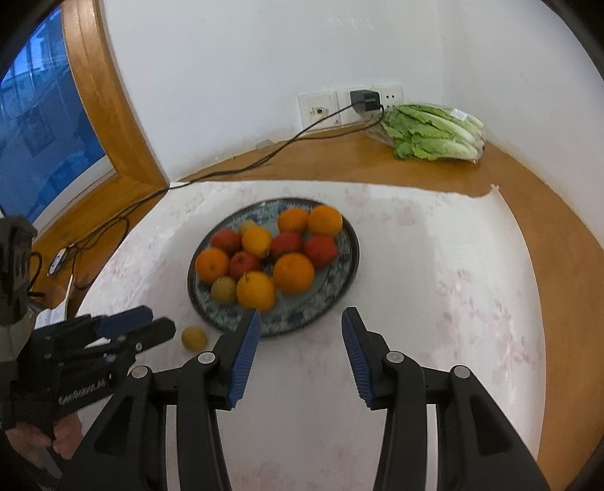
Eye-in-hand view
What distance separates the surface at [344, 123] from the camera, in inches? 18.6 in
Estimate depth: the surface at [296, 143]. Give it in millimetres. 448 mm
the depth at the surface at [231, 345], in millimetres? 85 mm
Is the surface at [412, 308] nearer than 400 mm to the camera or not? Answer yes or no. yes
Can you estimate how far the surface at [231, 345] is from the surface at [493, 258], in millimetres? 255 mm
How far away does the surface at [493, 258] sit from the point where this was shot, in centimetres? 18.7 cm
